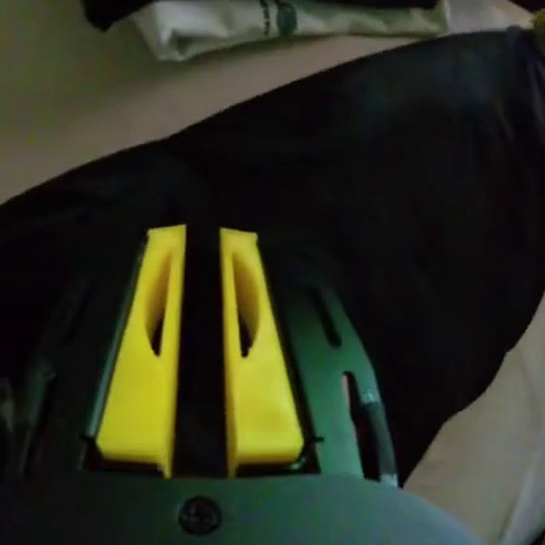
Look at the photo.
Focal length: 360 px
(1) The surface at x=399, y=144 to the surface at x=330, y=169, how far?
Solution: 0.101 m
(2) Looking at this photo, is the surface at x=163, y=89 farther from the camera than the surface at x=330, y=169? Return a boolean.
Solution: False
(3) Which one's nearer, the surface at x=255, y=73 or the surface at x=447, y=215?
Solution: The surface at x=255, y=73
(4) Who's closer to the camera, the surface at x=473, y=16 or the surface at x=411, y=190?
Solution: The surface at x=411, y=190
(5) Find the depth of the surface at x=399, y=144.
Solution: 0.390 m
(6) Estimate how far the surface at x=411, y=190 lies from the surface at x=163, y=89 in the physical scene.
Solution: 0.288 m
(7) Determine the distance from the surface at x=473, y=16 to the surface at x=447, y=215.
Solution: 0.421 m
